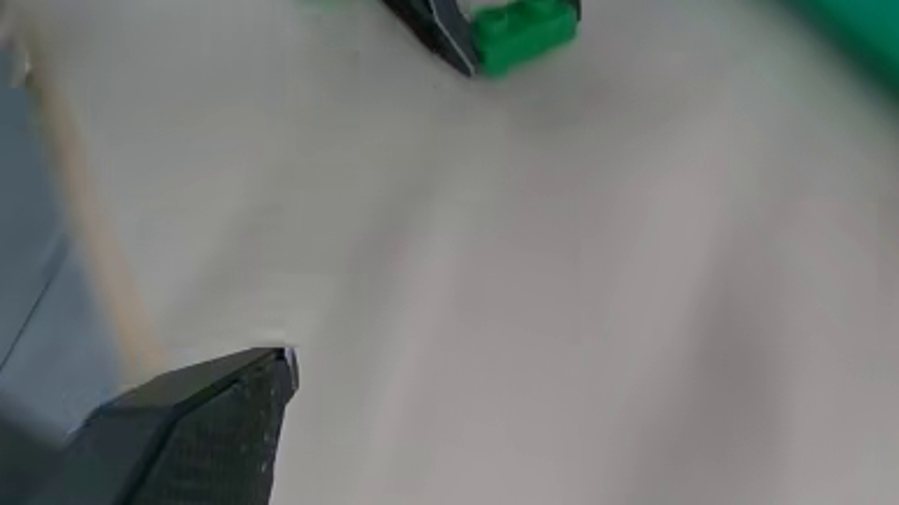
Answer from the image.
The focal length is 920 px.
the green block located at (x=531, y=26) measured width (centimetres): 1.7
the green block located at (x=531, y=26) z distance from camera (centimetres): 26.1
